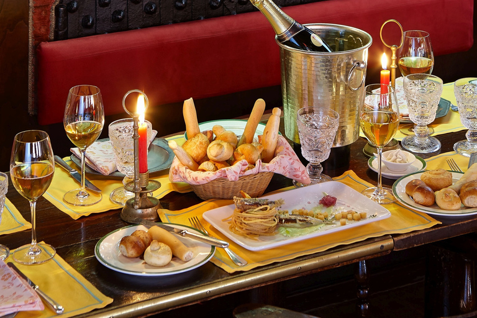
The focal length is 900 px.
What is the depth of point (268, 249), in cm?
150.5
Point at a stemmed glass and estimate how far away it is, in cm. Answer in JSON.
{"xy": [32, 185], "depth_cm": 145.7}
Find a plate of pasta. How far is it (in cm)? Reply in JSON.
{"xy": [294, 215], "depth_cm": 158.1}
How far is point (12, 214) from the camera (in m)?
1.633
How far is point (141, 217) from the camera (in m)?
1.592
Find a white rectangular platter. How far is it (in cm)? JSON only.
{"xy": [307, 204], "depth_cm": 164.8}
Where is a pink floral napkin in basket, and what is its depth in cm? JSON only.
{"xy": [240, 168], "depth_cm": 159.8}
